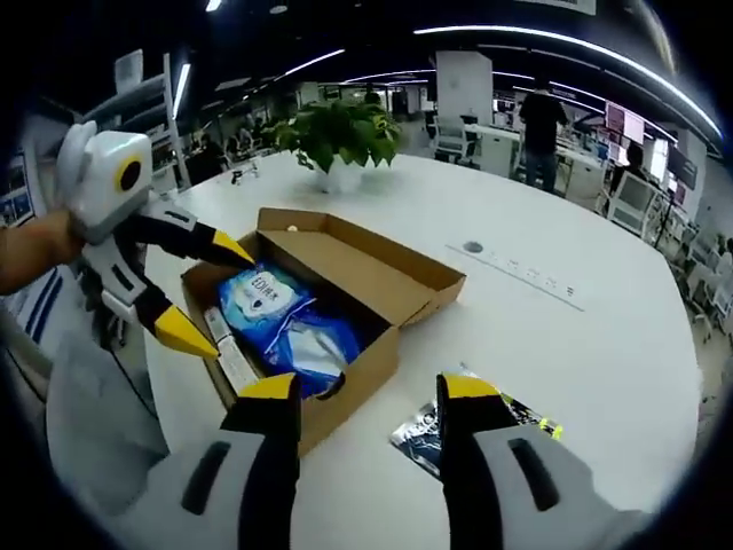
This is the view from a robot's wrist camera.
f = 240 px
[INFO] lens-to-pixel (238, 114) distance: 184.9 in
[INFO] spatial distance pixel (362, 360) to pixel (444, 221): 17.0 in
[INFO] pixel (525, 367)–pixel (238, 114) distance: 280.4 in
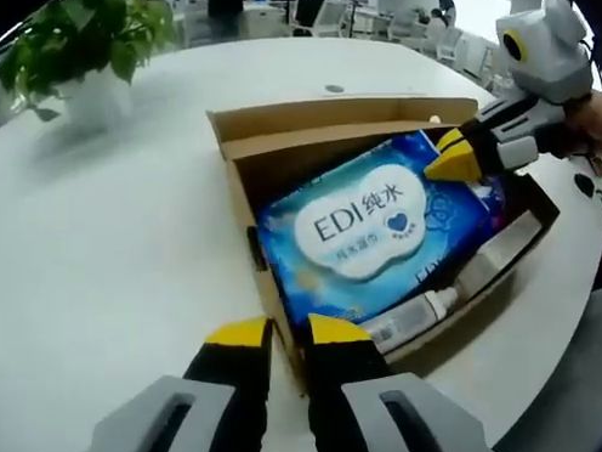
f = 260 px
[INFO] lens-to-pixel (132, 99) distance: 17.4 in
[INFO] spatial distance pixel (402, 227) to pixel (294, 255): 3.3 in
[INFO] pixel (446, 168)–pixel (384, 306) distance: 4.6 in
